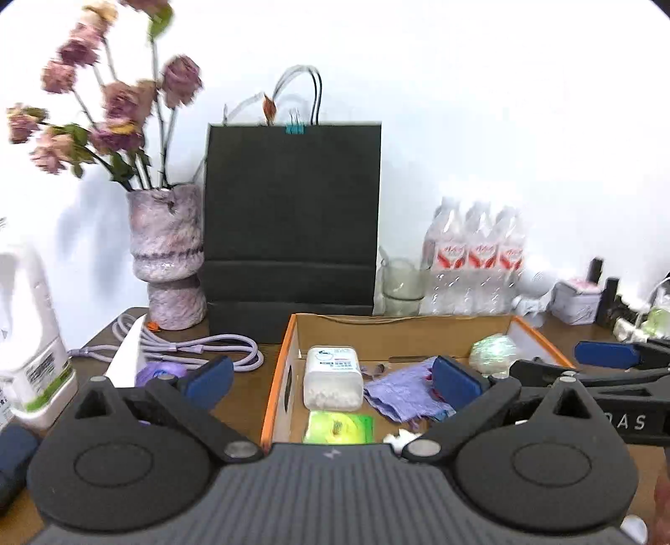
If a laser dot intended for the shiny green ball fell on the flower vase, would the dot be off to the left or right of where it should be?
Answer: Left
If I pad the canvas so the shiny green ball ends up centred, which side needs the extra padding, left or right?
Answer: Right
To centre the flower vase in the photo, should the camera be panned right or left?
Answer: Left
